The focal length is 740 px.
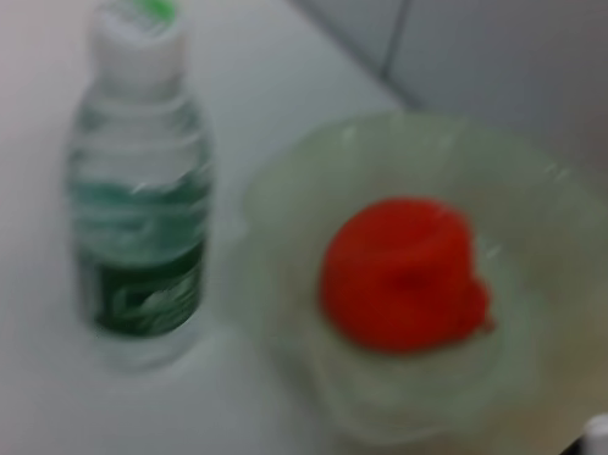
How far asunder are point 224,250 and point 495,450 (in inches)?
7.17

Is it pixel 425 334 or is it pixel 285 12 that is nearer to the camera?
pixel 425 334

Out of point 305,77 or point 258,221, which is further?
point 305,77

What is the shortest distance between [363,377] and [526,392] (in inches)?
3.46

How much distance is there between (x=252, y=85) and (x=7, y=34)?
0.551 ft

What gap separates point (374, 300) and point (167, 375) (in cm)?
10.9

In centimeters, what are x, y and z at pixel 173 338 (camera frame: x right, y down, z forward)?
(-6.2, 5.3, 35.5)

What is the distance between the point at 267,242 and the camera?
1.221 feet

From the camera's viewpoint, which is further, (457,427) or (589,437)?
(457,427)

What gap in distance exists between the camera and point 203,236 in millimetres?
320

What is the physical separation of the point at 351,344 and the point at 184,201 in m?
0.135

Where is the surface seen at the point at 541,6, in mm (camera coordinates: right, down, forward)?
(134, -125, 418)

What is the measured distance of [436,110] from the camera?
517mm

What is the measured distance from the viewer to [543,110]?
442 mm

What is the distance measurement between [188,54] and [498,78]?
0.219 m

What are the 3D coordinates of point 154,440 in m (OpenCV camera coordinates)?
(-0.069, 0.099, 0.346)

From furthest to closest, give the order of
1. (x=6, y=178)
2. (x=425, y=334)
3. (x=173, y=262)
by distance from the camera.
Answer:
(x=6, y=178)
(x=425, y=334)
(x=173, y=262)

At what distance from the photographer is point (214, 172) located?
1.526 feet

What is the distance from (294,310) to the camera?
38.6cm

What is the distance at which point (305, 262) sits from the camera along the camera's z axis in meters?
0.400

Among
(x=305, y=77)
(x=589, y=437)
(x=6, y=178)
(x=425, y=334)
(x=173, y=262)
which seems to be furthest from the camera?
(x=305, y=77)

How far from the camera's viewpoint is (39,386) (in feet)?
1.170

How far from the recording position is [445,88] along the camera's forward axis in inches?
19.80
